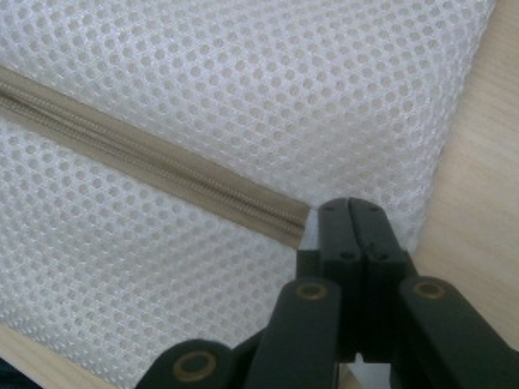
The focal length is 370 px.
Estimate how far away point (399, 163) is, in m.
0.13
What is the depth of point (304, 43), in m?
0.13
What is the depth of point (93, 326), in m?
0.14
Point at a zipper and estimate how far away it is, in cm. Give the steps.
Position in the image: (173, 168)
Endpoints: (114, 166), (132, 127)
Apparent size = √((132 − 114)² + (166 − 127)²) = 43 px
Real size ≈ 1.6 cm
Distance = focal length × real size ÷ apparent size = 370 × 1.6 ÷ 43 = 13.8 cm
